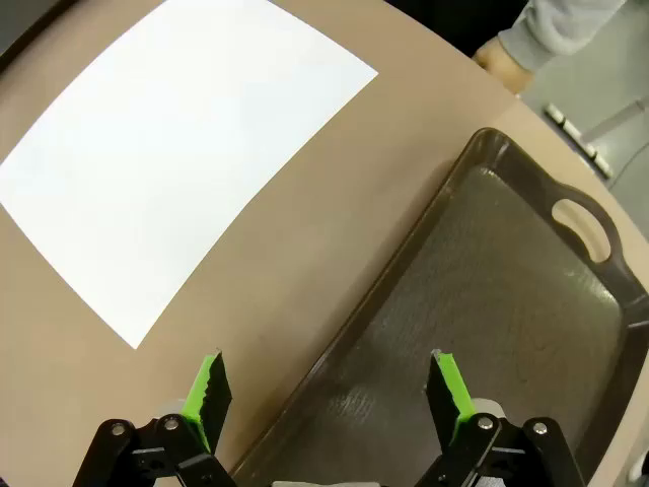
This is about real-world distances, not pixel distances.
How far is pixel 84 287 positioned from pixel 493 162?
340 mm

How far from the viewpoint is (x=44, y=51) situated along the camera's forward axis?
0.831ft

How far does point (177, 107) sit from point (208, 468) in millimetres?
269

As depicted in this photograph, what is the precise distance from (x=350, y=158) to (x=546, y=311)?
8.25 inches

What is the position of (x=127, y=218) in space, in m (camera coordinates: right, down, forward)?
(-0.147, -0.025, 0.242)

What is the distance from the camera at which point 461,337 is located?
257mm

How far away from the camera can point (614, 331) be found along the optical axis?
0.926 ft

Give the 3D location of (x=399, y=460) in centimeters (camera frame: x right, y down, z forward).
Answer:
(5.3, 15.1, 23.4)

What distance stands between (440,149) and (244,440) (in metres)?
0.272

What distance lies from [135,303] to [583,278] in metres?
0.381

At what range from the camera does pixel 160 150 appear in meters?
0.254

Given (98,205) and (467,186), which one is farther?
(467,186)

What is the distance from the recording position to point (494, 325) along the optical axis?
0.263 meters

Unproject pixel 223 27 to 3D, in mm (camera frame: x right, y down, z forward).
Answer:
(-94, -206, 283)

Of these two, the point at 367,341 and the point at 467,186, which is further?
the point at 467,186

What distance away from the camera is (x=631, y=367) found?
26.3cm

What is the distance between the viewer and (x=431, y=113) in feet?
0.968

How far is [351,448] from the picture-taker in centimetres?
23.1

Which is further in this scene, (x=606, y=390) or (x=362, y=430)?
(x=606, y=390)

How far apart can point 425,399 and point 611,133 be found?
6.838ft

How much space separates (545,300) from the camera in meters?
0.274
